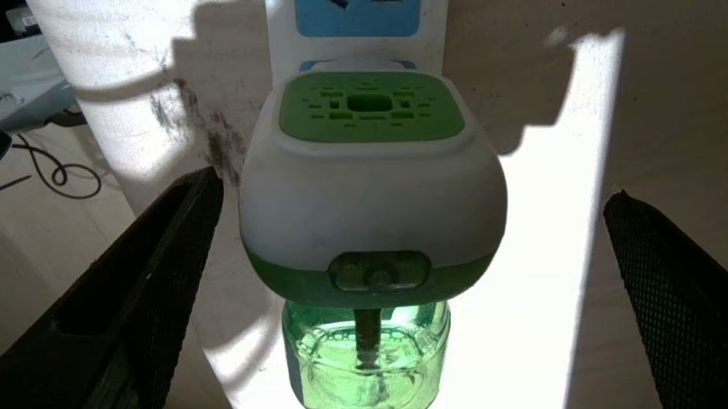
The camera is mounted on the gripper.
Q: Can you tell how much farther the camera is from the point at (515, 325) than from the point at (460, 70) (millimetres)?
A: Approximately 79 mm
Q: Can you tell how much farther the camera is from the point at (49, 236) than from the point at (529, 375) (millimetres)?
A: Approximately 889 mm
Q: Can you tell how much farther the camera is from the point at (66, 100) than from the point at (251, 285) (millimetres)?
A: Approximately 511 mm
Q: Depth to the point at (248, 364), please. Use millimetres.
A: Approximately 288 mm
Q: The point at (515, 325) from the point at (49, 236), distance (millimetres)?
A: Approximately 1221 mm
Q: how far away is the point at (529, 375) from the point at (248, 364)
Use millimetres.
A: Approximately 163 mm
